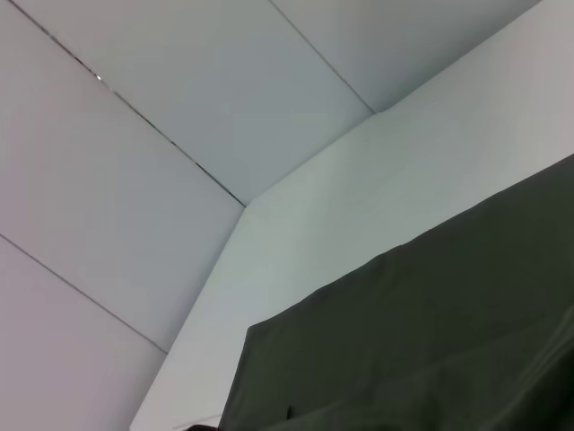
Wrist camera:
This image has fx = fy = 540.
Out of point (531, 48) and the shirt near (430, 340), which one is the farther away?
point (531, 48)

Which one is more in the foreground, point (512, 250) or point (347, 137)?
I'd say point (512, 250).

Depth reading at point (352, 192)?
Looks like 85.3 centimeters.

Pick the nearer of point (390, 32) and point (175, 274).
Point (390, 32) is closest.

Quick one: depth of point (68, 136)?
104.7 centimeters, roughly.

